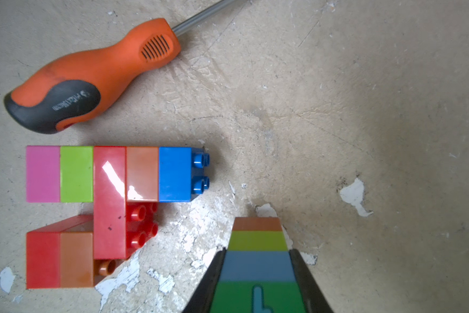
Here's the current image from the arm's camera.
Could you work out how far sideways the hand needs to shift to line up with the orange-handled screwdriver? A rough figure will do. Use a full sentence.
The side-to-side move that centers the gripper on the orange-handled screwdriver is 0.11 meters to the left.
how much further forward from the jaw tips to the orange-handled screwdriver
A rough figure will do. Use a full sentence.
The fingertips would come level with the orange-handled screwdriver after a forward move of 0.05 meters.
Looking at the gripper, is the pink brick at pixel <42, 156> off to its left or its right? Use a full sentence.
Aligning the TCP with the pink brick requires a shift to the left.
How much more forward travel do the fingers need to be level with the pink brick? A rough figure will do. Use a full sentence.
The remaining forward travel before the fingers are even with the pink brick is 0.03 meters.
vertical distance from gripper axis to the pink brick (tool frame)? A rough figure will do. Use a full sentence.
For the arm to point straight at the pink brick, its up/down shift in the gripper's own frame is 0.04 meters up.
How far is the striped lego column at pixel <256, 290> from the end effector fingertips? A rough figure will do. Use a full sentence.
The gap from the gripper tips to the striped lego column at pixel <256, 290> is around 0.03 meters.
